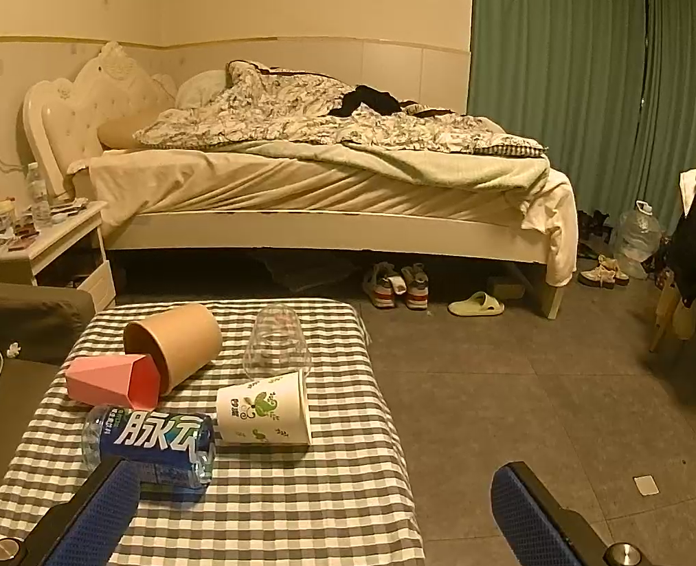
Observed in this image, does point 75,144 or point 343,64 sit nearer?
point 75,144

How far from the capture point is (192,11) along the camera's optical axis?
7.827 ft

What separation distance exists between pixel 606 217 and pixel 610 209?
0.652 ft

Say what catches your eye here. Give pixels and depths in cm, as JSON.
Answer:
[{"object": "blue-labelled plastic bottle", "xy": [153, 443], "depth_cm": 29.6}]

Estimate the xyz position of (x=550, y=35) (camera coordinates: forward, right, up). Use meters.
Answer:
(2.576, 1.564, 1.941)

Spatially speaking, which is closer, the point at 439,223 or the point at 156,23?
the point at 439,223

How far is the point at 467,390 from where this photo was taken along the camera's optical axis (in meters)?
1.26

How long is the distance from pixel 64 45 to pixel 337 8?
1.78m

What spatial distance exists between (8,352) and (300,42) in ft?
8.53

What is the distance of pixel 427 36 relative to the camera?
2571mm

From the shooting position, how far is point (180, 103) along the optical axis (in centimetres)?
179.5

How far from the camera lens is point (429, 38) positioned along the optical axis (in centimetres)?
257.4

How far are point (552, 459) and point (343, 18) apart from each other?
279.9 centimetres

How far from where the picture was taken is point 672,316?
4.849 ft

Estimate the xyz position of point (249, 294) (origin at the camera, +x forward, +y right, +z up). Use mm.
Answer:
(1716, -407, -45)

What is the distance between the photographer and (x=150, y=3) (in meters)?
2.15

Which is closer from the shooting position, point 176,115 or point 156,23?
point 176,115

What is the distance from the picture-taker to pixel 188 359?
42.5 cm
